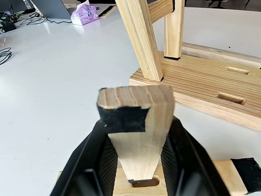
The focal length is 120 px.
closest between the spot at (140, 164) and the short crossbar near (136, 123)	The short crossbar near (136, 123).
estimated depth of the spot at (182, 103)	0.218 metres.
the spot at (13, 178) or the spot at (37, 108) farther away	The spot at (37, 108).
3D dist the spot at (14, 153) to the short crossbar near (136, 123)	0.245 metres.
distance the spot at (140, 164) to the spot at (160, 84)	0.174 metres.
distance from camera to the spot at (14, 153)	0.194 metres.
viewer distance to the spot at (160, 84)	0.233 metres.
Euclidean the spot at (13, 178)–the spot at (182, 103)	0.279 metres.
